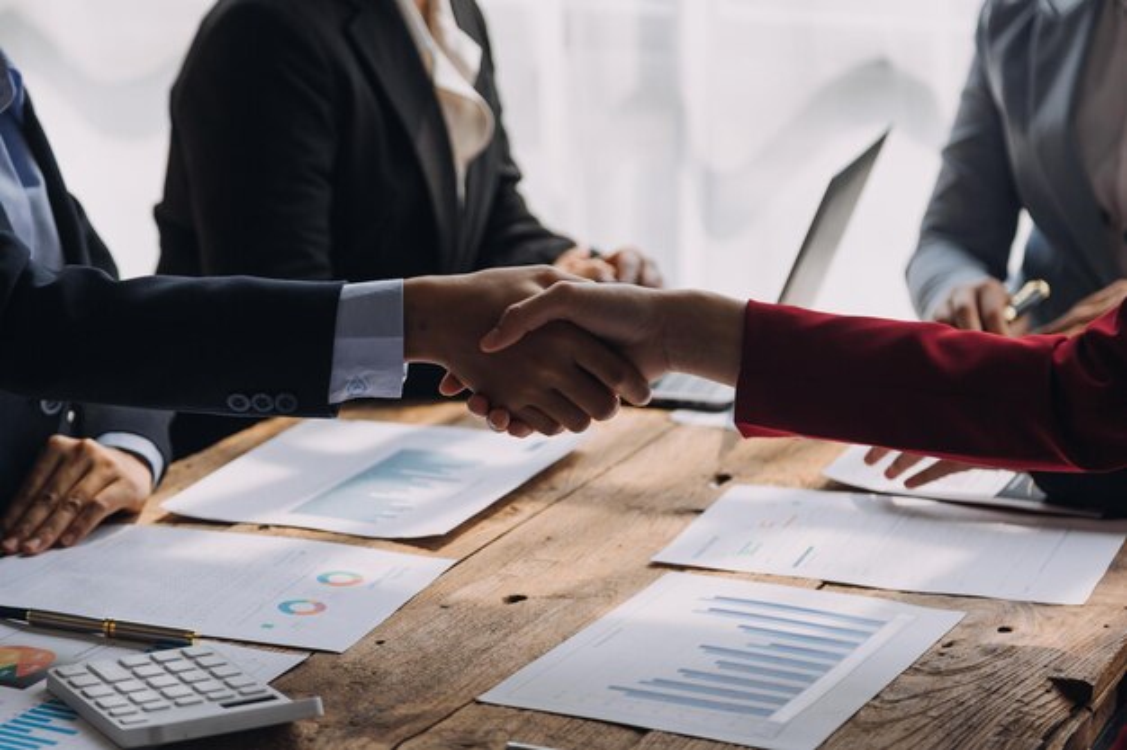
Give me a length estimate for the white dress shirt cuff at (369, 342). 0.08 m.
Whats the length of the white paper document at (369, 479) 0.32 m.
Give me the depth of the white dress shirt cuff at (369, 342). 1.94 m.
